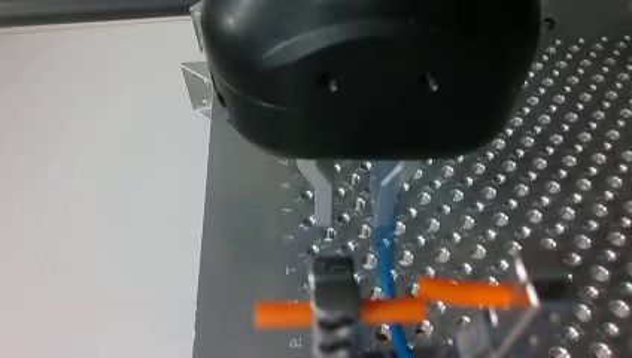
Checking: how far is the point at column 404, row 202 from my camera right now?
about 273 millimeters
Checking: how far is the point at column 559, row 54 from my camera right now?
about 366 millimeters
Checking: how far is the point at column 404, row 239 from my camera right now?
about 256 millimeters
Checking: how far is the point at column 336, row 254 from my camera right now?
about 251 millimeters
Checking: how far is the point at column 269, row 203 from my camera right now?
about 274 millimeters
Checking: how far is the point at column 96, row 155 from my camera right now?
about 330 millimeters
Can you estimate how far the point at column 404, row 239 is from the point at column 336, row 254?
about 40 millimeters
